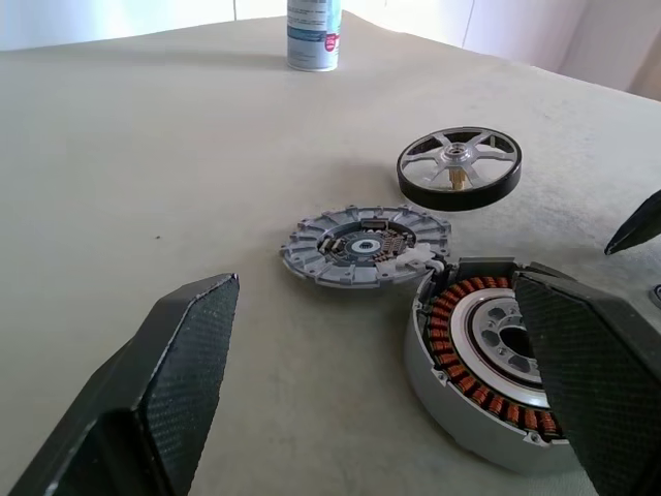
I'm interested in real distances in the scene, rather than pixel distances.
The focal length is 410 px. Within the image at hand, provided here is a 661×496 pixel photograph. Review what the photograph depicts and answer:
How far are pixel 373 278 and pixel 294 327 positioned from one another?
1.60 inches

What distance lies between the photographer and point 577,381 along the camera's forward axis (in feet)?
0.25

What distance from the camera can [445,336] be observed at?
15.0 centimetres

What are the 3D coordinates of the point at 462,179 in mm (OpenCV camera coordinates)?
(79, -43, 245)

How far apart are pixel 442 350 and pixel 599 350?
0.254 ft

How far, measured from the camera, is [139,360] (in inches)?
2.46

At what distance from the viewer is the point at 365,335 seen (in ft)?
0.58

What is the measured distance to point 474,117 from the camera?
386 millimetres

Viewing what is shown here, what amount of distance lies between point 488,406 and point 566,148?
29.0 cm

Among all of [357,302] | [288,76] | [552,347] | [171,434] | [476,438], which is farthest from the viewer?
[288,76]

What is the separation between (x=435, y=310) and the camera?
16.0 centimetres

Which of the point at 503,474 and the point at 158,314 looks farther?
the point at 503,474

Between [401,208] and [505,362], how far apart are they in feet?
0.35

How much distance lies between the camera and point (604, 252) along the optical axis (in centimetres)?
22.9

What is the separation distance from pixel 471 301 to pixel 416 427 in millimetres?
52

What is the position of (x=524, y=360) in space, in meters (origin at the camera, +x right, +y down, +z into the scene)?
(0.065, 0.037, 0.137)

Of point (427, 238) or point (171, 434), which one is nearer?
point (171, 434)

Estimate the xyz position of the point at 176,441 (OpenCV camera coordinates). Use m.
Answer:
(-0.025, 0.031, 0.066)

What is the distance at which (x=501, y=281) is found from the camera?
0.566 ft

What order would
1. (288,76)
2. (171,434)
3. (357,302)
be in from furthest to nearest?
1. (288,76)
2. (357,302)
3. (171,434)

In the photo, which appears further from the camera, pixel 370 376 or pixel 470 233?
pixel 470 233

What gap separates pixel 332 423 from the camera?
14.4 cm
